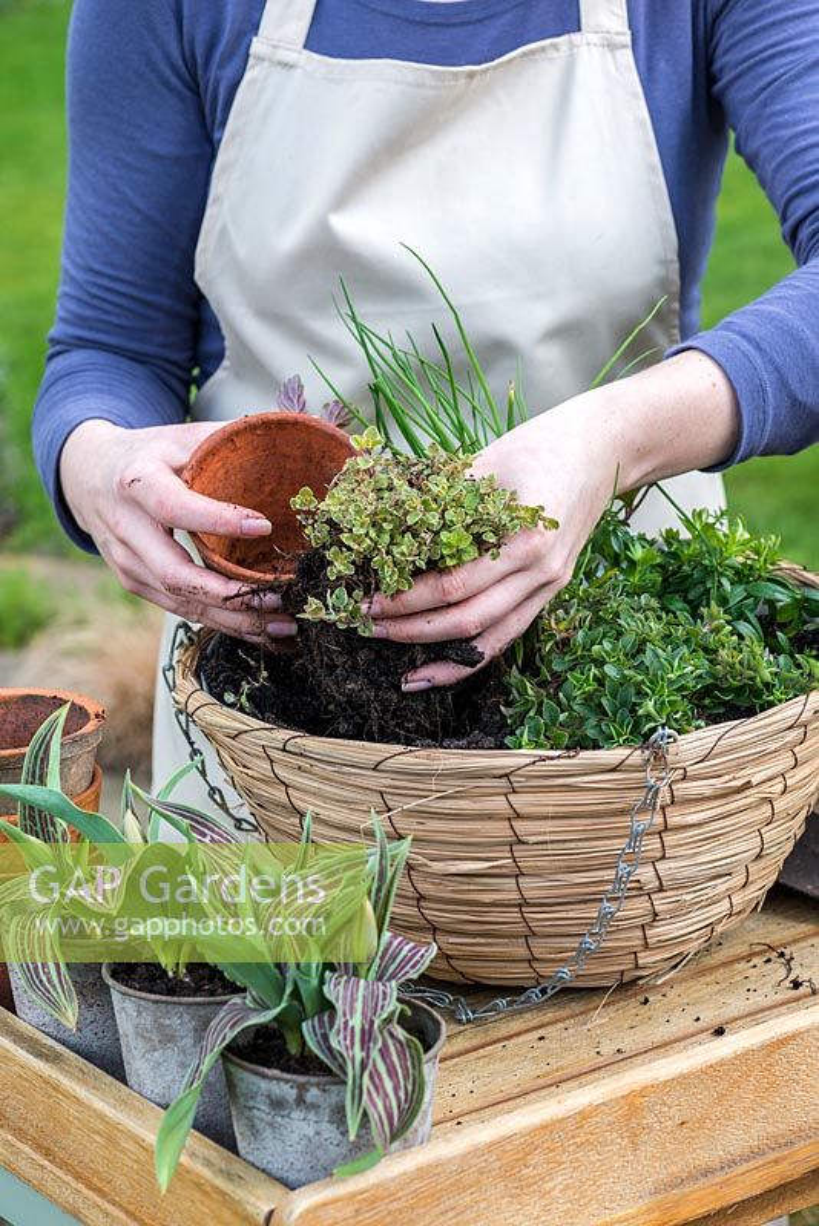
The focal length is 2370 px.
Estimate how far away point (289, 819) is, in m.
1.216
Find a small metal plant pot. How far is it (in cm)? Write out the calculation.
Location: (315, 1113)
Edges: (236, 1137), (436, 1075)
Apparent size = √((436 − 236)² + (1137 − 1075)²) = 209 px
True size ≈ 9.1 cm
Depth = focal length × true size / apparent size = 2370 × 9.1 / 209 = 103.2 cm
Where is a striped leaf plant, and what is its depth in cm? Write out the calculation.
Location: (330, 1022)
Edges: (164, 1188), (407, 842)
Apparent size = √((407 − 164)² + (1188 − 842)²) = 423 px
True size ≈ 18.3 cm
Depth = focal length × true size / apparent size = 2370 × 18.3 / 423 = 102.5 cm
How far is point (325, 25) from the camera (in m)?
1.515
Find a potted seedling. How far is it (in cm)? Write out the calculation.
Location: (167, 969)
Edges: (158, 797), (204, 1134)
Apparent size = √((204 − 158)² + (1134 − 797)²) = 340 px
True size ≈ 15.8 cm
Depth = focal length × true size / apparent size = 2370 × 15.8 / 340 = 110.1 cm
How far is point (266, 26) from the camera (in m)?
1.503
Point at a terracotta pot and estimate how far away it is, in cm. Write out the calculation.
Location: (264, 486)
Edges: (227, 575), (296, 413)
Apparent size = √((296 − 227)² + (575 − 413)²) = 176 px
True size ≈ 9.6 cm
Depth = focal length × true size / apparent size = 2370 × 9.6 / 176 = 129.3 cm
